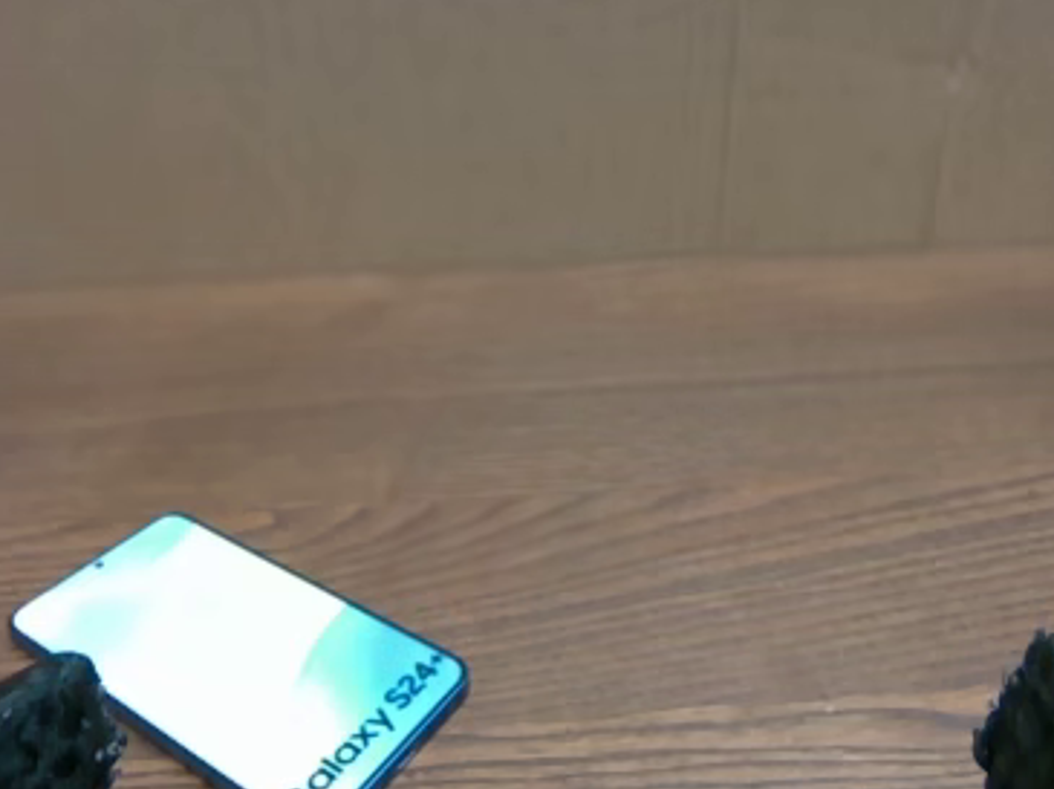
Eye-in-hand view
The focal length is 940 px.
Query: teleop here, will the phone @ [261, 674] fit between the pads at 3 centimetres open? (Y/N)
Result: N
